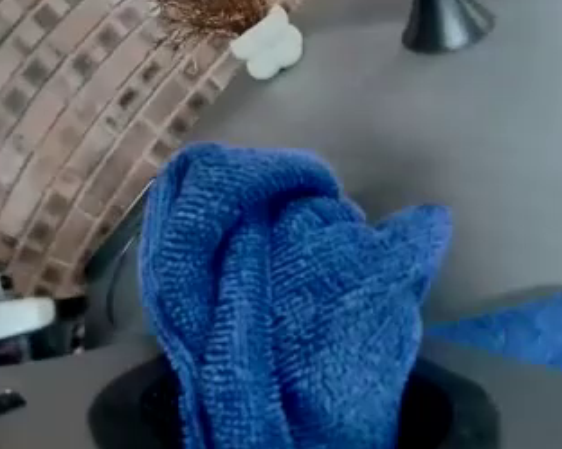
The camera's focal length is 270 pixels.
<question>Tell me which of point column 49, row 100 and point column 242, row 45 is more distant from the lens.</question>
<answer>point column 49, row 100</answer>
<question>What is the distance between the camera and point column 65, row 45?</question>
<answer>38.1 cm</answer>
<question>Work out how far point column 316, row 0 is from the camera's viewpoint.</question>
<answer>48.0 cm</answer>
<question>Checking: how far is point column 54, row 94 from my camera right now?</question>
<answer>40.7 cm</answer>
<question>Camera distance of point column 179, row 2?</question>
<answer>28.2 cm</answer>
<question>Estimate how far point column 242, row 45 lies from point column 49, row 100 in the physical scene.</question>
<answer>40.8 cm</answer>
